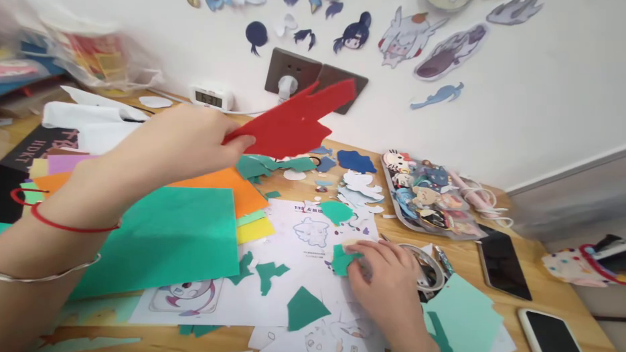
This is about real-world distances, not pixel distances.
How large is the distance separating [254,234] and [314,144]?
0.20 metres

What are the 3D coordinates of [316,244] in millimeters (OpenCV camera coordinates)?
(5, 131, 289)

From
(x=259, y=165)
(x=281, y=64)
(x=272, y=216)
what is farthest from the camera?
(x=281, y=64)

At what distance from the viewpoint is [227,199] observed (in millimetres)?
269

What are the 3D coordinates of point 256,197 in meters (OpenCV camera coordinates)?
(-0.084, 0.042, 0.305)

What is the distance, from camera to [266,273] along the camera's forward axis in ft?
0.77

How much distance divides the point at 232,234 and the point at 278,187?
5.33 inches

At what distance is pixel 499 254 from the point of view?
1.696 ft

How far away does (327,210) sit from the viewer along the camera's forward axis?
1.136ft

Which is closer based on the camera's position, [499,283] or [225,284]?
[225,284]

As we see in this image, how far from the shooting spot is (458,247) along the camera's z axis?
1.295ft

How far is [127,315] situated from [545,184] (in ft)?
2.78

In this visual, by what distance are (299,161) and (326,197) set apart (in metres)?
0.10

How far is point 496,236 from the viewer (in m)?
0.57

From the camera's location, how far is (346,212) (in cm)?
35.6

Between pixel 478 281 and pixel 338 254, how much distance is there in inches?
10.09

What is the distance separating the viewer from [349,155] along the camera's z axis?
497mm

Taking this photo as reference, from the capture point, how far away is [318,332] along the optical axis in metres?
0.21

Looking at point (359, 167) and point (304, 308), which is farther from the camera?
point (359, 167)

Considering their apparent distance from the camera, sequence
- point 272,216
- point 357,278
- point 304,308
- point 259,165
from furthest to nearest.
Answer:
1. point 259,165
2. point 272,216
3. point 357,278
4. point 304,308

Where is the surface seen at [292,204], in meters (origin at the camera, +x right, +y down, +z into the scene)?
(-0.034, 0.060, 0.330)

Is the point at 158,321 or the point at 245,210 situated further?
the point at 245,210

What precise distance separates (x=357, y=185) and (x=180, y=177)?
0.32 m
